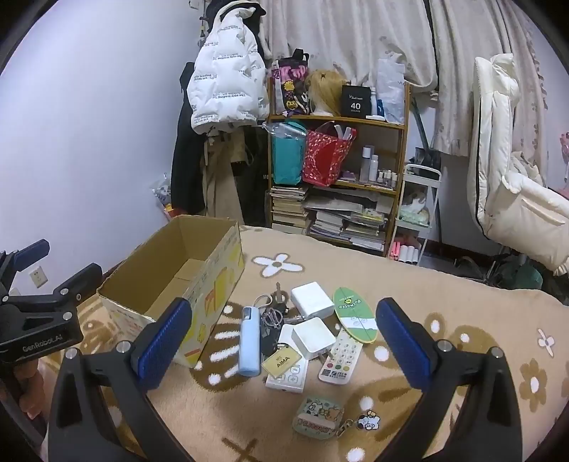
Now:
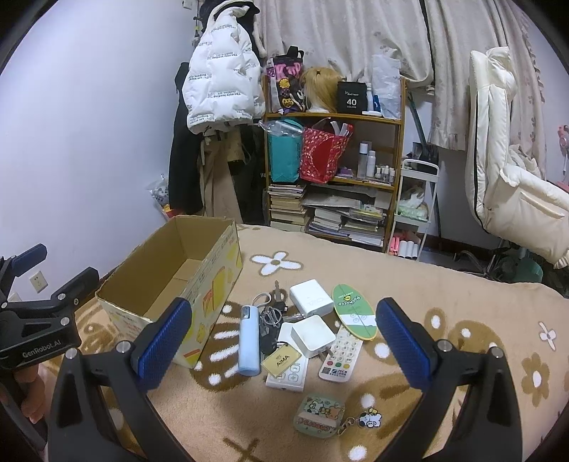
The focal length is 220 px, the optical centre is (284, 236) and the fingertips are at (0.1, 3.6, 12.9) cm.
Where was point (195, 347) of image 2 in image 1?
[196, 346]
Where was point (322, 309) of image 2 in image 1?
[322, 311]
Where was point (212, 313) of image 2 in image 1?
[213, 313]
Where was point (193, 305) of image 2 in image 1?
[195, 304]
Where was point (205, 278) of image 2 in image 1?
[207, 278]
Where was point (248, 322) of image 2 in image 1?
[249, 323]
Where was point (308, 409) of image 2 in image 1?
[307, 410]
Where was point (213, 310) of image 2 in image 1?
[214, 310]
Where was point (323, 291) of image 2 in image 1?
[324, 294]
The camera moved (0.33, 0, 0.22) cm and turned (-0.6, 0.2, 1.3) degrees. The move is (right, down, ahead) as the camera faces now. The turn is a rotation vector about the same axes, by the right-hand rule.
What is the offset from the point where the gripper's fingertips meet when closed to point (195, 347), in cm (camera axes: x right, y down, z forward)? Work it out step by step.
In image 1: (196, 346)
Lens distortion: too large to triangulate
Depth ~ 26.0 cm
Right of the camera ~ -12.3 cm
Down from the camera ~ 15.4 cm
Offset = (right, down, depth) - fingertips = (-12.3, 15.4, 26.0) - (0.1, 3.6, 12.9) = (-12.4, 11.8, 13.1) cm
Would the fingertips close on that exact spot? no
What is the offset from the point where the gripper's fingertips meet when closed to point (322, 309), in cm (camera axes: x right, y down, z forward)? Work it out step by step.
In image 1: (322, 311)
Lens distortion: small
Without the rotation = (322, 311) rotated by (0.6, -0.2, -1.3) degrees = (323, 308)
Shift in x = 323 - 322 = 1 px, too small to triangulate
Depth ~ 33.1 cm
Right of the camera ~ 5.9 cm
Down from the camera ~ 11.5 cm
Offset = (right, down, depth) - fingertips = (5.9, 11.5, 33.1) - (0.1, 3.6, 12.9) = (5.8, 7.9, 20.2) cm
Would the fingertips close on that exact spot? no
